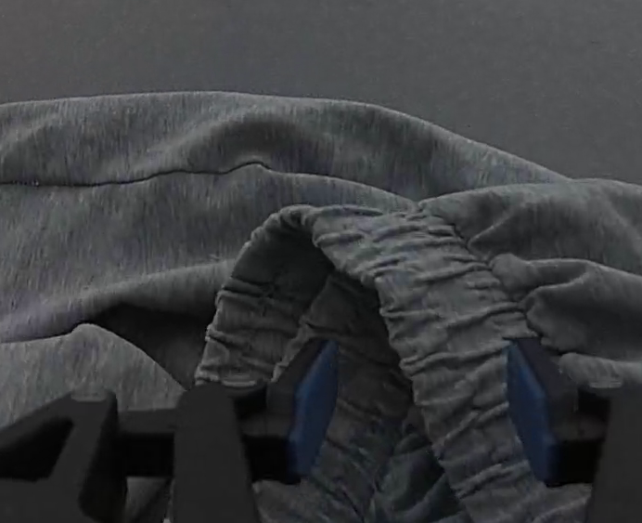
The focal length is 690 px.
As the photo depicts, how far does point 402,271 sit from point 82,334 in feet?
0.321

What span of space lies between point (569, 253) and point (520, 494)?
0.248ft

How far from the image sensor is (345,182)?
0.238 meters

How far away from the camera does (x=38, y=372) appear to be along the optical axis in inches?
6.68

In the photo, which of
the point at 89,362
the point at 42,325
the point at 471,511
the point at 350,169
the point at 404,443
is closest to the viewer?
the point at 471,511

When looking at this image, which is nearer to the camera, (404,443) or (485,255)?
(404,443)

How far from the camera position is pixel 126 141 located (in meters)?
0.260

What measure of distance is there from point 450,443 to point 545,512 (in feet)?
0.088

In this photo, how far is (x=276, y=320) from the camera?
18.8 centimetres

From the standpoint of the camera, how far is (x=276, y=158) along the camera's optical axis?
0.808 feet

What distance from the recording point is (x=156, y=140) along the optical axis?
259 mm

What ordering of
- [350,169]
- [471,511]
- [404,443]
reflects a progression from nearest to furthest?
[471,511] < [404,443] < [350,169]

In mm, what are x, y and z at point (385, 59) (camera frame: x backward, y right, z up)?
(-293, 27, 88)

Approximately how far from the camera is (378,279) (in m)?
0.164

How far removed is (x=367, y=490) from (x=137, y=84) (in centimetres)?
20.1

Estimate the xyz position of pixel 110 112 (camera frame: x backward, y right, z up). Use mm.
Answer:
(-263, -85, 57)

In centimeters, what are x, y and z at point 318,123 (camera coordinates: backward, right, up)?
(-24.7, -0.1, 5.0)

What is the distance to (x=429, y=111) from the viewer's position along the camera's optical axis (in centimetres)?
27.7

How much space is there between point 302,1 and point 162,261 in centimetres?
14.8

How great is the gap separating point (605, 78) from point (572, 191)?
11.9 cm

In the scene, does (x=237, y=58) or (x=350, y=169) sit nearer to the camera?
(x=350, y=169)

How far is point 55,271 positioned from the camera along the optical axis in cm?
24.3

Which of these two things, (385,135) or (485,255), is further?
(385,135)
